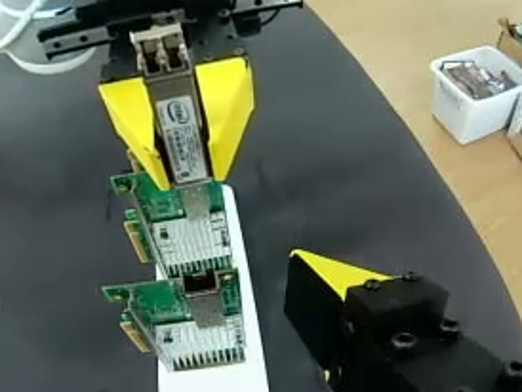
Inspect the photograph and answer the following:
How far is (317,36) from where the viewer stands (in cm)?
59.5

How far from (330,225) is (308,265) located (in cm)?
27.3

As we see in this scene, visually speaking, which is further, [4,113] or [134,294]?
[4,113]

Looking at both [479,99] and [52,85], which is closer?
[52,85]

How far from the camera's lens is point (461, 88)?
137.4 centimetres

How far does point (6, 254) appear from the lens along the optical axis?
36.5cm

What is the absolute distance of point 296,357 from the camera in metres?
0.296

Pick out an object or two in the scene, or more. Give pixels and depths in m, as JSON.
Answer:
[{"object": "cards", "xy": [185, 273], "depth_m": 0.182}]

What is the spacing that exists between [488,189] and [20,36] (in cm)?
146.6

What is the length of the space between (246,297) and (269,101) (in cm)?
26.9

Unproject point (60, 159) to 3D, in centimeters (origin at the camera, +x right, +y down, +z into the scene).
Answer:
(-25.0, -4.2, 45.9)

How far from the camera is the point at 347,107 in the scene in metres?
0.480

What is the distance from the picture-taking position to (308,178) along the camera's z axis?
0.415 metres

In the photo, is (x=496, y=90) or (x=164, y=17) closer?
(x=164, y=17)

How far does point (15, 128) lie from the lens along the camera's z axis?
50.7 cm

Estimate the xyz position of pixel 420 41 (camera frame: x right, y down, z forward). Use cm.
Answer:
(89.9, -76.9, 194.8)

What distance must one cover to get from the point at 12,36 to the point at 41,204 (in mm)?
199

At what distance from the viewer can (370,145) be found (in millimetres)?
435
